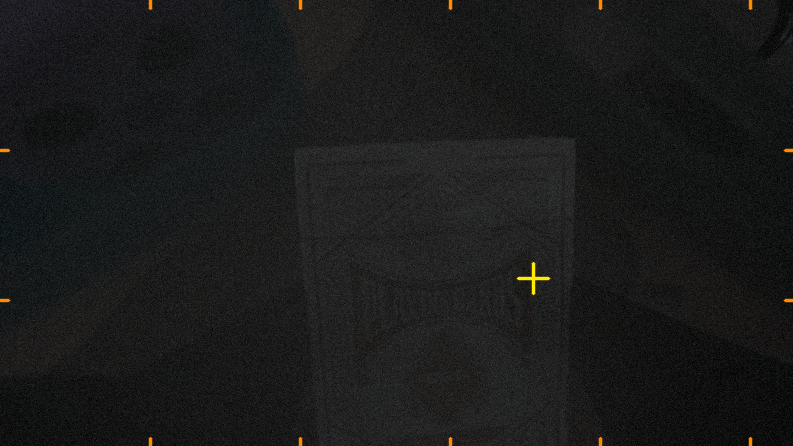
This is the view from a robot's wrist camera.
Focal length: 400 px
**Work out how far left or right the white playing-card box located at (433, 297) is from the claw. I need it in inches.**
0.1 to the left

